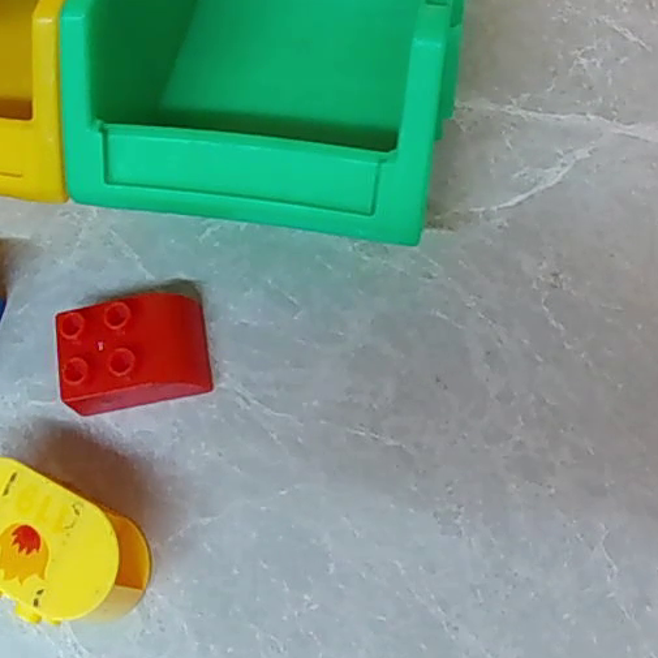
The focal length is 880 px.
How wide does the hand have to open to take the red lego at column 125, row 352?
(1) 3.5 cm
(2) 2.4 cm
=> 1
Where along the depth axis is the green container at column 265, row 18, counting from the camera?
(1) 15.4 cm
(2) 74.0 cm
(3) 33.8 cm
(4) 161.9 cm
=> 3
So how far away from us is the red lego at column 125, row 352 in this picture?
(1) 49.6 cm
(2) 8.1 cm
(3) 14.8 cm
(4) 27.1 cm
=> 4
